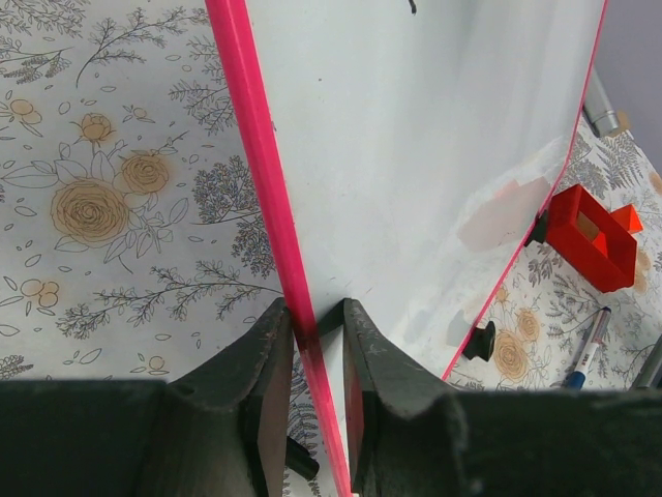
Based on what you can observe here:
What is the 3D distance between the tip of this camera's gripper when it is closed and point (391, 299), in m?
0.044

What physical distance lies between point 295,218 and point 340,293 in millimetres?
40

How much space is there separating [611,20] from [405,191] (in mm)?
700

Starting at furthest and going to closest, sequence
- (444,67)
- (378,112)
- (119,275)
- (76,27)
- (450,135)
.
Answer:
1. (76,27)
2. (119,275)
3. (450,135)
4. (444,67)
5. (378,112)

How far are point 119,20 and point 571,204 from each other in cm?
42.5

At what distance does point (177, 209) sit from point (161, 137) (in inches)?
2.04

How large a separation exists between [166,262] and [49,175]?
0.079 metres

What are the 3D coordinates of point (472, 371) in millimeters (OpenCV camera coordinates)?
(108, 94, 341)

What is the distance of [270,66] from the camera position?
0.293 ft

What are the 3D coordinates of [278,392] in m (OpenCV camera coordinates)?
(-0.010, 0.027, 0.082)

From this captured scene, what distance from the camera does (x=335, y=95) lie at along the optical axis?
110 mm

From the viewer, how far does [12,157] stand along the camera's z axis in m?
0.236

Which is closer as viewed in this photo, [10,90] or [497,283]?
[10,90]

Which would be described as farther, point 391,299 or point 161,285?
point 161,285

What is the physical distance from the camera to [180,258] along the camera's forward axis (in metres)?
0.262

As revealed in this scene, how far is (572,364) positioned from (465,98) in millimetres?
323

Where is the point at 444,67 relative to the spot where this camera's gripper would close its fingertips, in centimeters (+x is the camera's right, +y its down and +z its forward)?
(4.4, -8.3, 0.6)

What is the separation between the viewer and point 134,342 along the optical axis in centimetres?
23.3

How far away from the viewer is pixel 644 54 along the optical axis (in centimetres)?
64.4

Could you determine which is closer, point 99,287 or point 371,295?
point 371,295

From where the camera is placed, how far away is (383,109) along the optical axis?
0.428 ft

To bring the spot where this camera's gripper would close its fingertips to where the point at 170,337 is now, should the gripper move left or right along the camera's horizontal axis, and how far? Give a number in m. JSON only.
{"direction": "left", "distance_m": 0.084}

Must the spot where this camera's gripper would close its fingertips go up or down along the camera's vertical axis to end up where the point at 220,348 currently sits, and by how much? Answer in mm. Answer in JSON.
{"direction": "down", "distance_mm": 37}

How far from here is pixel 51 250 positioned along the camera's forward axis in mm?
229

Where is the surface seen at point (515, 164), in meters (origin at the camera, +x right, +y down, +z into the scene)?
(0.116, -0.053, 0.281)

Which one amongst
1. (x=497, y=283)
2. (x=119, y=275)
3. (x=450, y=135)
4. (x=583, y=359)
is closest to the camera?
(x=450, y=135)

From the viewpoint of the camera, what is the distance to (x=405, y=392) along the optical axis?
7.4 cm
